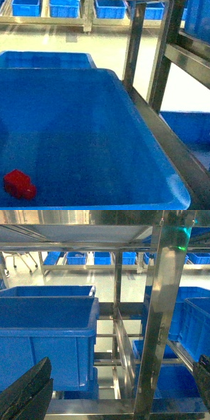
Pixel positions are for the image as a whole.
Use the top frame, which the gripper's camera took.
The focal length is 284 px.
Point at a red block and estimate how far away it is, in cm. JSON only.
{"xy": [19, 183], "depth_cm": 47.7}
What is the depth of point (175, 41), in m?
0.96
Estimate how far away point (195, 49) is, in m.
0.85
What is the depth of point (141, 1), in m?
0.80
